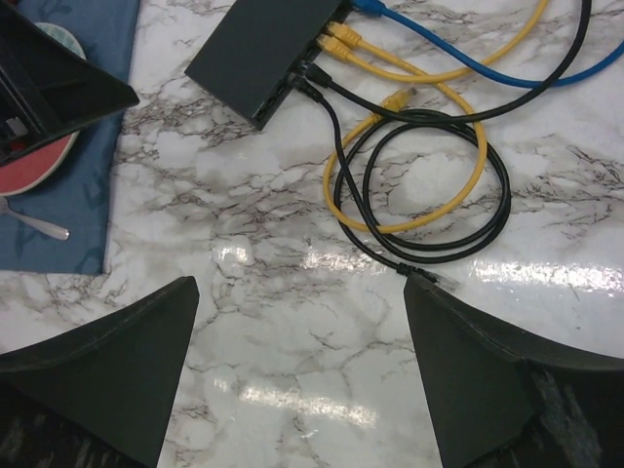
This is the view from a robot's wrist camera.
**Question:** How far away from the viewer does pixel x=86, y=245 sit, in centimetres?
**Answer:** 40.4

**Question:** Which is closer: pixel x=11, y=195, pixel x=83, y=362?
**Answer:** pixel x=83, y=362

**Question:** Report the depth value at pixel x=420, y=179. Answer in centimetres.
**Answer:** 31.2

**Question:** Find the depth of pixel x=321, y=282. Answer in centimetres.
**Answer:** 32.5

